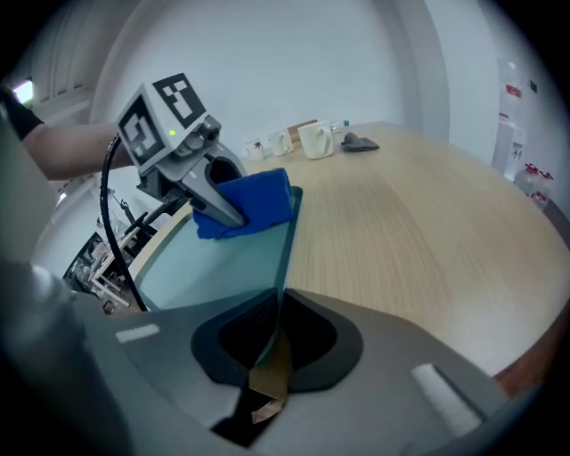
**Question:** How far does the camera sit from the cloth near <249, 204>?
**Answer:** 16.3 centimeters

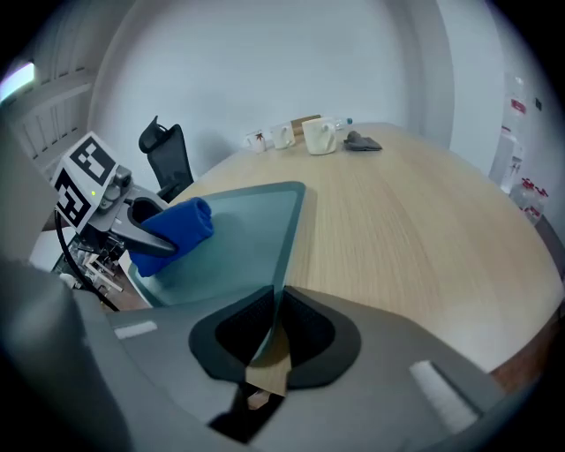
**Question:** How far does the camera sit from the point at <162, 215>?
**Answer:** 14.5 centimeters

